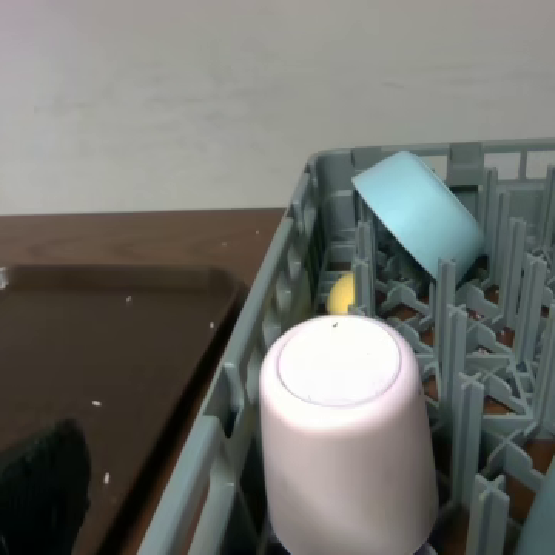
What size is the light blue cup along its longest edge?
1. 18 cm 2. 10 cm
2. 10 cm
